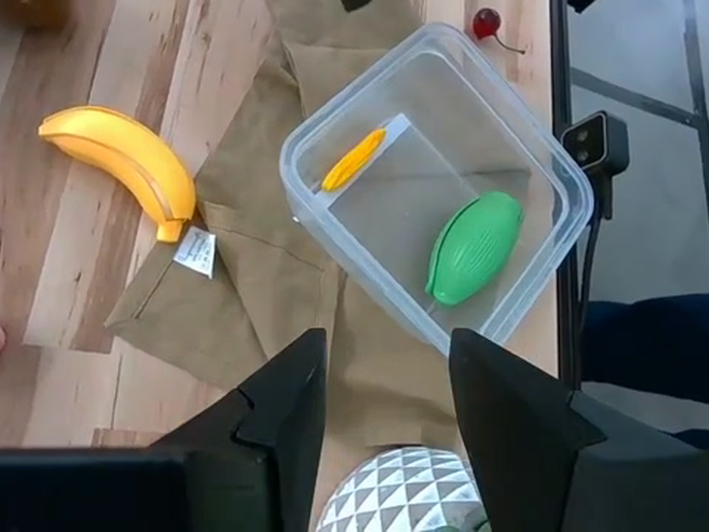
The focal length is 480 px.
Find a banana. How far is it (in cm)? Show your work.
Location: (95, 133)
Opposite edges: (68, 109), (191, 216)
Size in the image = √((191 − 68)² + (216 − 109)²) = 163 px
Real size ≈ 8.9 cm
Distance from the camera = focal length × real size ÷ size in the image = 480 × 8.9 ÷ 163 = 26.2 cm
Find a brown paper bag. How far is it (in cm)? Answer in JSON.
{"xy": [213, 324], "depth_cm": 29.0}
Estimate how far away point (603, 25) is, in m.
1.916
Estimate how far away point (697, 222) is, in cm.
184.0
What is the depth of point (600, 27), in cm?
190.5
